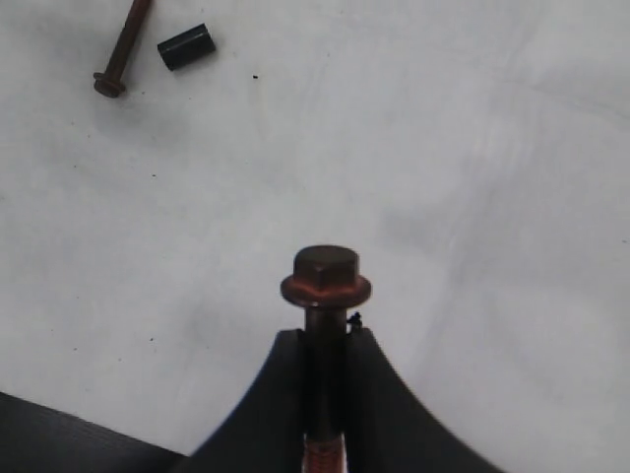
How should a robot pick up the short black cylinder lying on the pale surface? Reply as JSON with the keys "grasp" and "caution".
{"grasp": "close the fingers across its curved sides, near the middle", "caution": "grip gently and squarely so it does not roll away"}
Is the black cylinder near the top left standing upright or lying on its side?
Lying on its side
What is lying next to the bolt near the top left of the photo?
A short black cylinder
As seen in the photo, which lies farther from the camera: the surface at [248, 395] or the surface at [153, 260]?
the surface at [153, 260]
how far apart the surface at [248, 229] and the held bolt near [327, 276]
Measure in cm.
about 23.2 cm
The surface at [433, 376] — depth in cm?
about 31.8 cm
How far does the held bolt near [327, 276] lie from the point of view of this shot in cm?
about 9.7 cm
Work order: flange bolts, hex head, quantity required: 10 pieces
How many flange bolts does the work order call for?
The work order calls for 10 pieces.
